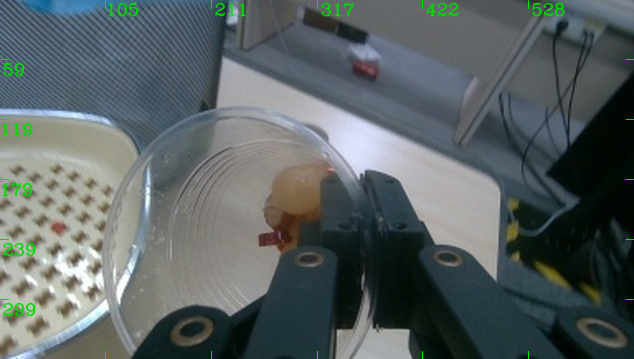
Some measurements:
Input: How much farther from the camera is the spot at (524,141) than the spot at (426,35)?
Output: Something like 0.38 m.
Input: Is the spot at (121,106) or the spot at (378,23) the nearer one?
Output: The spot at (121,106) is closer to the camera.
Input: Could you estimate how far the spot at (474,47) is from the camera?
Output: That's 1.37 m.
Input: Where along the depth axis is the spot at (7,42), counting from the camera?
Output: The spot at (7,42) sits about 0.21 m away.
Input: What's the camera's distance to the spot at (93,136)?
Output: Close to 0.21 m.
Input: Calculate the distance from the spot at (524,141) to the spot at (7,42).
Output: I'd say 2.01 m.
